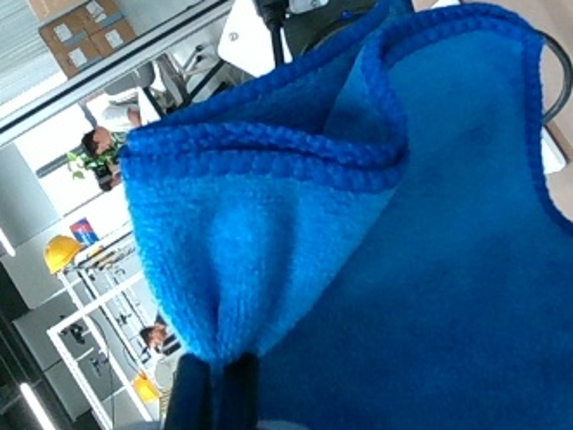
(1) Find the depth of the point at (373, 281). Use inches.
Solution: It's 7.1 in away.
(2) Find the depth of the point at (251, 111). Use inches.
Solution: It's 6.7 in away.
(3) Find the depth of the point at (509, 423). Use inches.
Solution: It's 6.8 in away.
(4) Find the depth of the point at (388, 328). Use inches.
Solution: It's 7.0 in away.
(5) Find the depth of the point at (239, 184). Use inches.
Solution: It's 6.0 in away.
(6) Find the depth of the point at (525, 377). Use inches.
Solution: It's 7.0 in away.
